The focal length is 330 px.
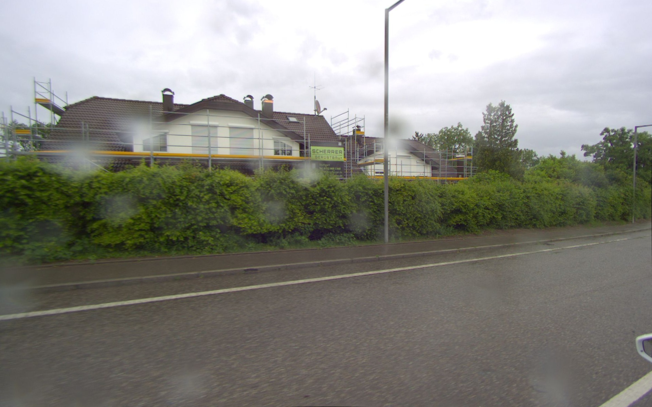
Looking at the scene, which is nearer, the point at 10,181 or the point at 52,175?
the point at 10,181

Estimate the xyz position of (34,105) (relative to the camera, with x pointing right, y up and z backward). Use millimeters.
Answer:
(-15710, 5163, -17846)

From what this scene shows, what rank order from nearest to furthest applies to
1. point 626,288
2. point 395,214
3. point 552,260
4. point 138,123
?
point 626,288
point 552,260
point 395,214
point 138,123

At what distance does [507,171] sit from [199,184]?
63.2 ft

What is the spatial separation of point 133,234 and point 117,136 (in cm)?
1297

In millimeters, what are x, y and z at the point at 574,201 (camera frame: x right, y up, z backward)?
(16611, 298, -22576)

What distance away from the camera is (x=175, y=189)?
8.50 meters

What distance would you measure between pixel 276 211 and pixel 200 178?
8.07ft

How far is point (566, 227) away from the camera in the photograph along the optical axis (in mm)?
20983

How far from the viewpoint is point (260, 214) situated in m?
10.1

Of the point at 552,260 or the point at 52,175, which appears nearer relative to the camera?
the point at 52,175

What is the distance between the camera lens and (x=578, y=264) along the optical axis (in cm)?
919

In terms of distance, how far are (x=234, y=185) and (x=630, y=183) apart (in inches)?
1418

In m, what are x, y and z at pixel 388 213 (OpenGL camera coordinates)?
(2.39, -0.28, -13.29)

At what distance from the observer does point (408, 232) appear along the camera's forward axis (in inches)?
539

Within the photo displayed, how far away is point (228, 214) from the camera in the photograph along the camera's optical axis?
9.65m

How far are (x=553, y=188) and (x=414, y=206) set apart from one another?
12885 millimetres

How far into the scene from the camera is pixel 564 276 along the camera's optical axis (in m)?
7.69

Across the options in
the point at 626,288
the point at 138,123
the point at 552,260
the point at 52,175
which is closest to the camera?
the point at 626,288

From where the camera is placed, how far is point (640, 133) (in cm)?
5191

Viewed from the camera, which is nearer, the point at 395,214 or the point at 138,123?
the point at 395,214

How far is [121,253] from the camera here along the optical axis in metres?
8.03

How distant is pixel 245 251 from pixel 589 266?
9.33 metres
